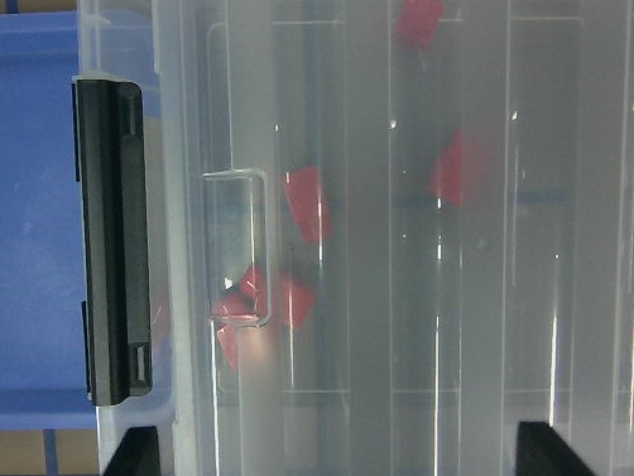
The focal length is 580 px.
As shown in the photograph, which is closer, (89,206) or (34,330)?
(89,206)

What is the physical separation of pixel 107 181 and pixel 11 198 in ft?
0.786

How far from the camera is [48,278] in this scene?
0.482 meters

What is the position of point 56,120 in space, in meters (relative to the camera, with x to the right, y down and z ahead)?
(-0.212, -0.096, 0.464)

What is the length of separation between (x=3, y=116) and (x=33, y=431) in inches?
10.61

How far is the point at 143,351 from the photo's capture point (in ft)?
0.991

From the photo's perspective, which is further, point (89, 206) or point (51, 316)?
point (51, 316)

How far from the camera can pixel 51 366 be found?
49.3cm

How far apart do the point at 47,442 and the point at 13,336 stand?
9.8 cm

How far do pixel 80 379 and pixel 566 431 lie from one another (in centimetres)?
38.0

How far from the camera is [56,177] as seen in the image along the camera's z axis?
47.0cm

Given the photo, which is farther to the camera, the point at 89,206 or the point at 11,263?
the point at 11,263

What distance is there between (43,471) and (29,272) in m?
0.179

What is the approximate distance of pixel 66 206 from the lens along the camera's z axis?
474mm

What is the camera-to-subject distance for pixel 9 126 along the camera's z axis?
1.520 ft

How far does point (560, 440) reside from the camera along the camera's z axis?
0.447 ft

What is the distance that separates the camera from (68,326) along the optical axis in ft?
1.600

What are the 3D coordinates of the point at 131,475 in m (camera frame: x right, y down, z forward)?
(-0.039, 0.050, 0.122)

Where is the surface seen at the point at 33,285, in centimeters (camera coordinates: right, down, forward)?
(-23.9, 4.0, 48.3)

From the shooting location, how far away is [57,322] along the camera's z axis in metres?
0.487
